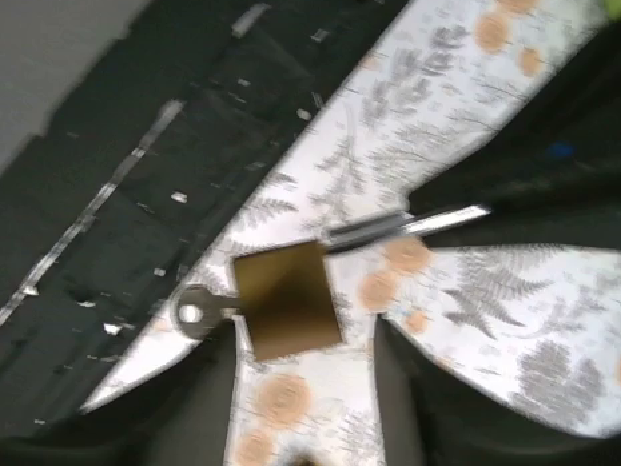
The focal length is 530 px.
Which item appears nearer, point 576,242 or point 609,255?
point 576,242

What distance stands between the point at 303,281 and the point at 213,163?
240mm

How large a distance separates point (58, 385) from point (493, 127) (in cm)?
36.4

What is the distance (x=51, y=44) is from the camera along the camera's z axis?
0.336 meters

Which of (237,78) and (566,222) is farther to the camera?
(237,78)

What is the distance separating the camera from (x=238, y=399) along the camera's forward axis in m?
0.368

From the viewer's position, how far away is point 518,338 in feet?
1.380

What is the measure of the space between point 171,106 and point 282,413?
0.748ft

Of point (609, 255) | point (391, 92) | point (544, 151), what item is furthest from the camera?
point (609, 255)

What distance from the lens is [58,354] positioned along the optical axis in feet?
1.118

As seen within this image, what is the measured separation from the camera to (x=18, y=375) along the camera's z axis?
33.5 cm

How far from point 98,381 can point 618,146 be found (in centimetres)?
33.5

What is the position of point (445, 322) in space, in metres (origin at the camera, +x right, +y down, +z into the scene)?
(0.105, 0.070, 0.405)

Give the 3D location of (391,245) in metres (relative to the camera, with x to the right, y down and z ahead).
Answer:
(0.061, 0.009, 0.392)

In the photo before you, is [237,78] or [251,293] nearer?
[251,293]

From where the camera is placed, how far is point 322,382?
382mm

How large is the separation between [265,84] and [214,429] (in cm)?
29.5

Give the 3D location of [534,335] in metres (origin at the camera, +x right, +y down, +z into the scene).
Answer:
(0.184, 0.084, 0.424)

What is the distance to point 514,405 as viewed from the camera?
42.2 centimetres

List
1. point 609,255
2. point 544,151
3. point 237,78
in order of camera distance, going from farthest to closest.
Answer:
point 609,255 → point 237,78 → point 544,151

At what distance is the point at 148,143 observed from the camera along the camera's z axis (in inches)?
13.78

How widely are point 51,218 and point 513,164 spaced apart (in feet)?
0.984

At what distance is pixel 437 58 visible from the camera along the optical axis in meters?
0.397
